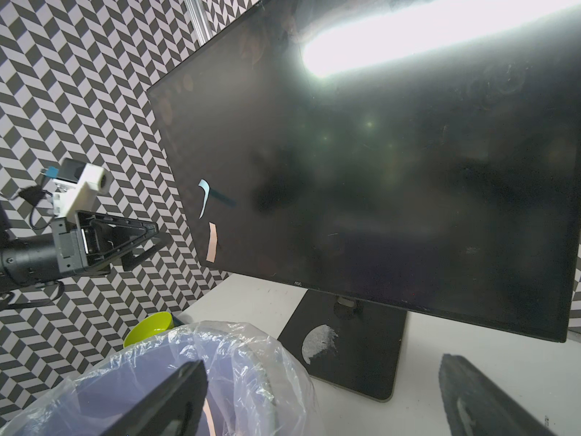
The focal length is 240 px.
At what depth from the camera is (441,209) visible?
23.1cm

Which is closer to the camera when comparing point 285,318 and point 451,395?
point 451,395

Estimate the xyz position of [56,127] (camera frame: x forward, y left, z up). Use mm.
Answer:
(507, 470, 168)

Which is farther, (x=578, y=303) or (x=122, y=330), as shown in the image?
(x=122, y=330)

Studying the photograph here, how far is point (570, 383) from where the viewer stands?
0.333m

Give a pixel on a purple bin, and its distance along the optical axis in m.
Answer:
[240,359], 0.199 m

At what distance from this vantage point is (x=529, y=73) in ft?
0.567

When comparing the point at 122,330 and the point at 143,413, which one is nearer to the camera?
the point at 143,413

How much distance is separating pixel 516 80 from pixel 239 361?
29.4 centimetres

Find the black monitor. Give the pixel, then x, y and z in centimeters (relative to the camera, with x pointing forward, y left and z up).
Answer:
(391, 170), at (24.8, -10.4, 4.5)

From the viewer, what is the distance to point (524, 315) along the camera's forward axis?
0.701ft

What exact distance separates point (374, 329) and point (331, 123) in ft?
1.248

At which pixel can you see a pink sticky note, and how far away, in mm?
(212,242), 503 mm

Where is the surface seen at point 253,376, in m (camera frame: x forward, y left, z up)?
(0.187, 0.029, -0.115)

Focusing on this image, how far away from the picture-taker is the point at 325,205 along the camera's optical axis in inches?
12.21

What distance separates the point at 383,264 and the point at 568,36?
8.64 inches

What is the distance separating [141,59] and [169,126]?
0.835ft

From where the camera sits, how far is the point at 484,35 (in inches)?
7.17

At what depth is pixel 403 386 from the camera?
1.254 ft

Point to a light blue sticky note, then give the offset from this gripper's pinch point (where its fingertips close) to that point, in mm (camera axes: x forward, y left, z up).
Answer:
[204,185], offset (364, 165, 108)

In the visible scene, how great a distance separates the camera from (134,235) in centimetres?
34.7
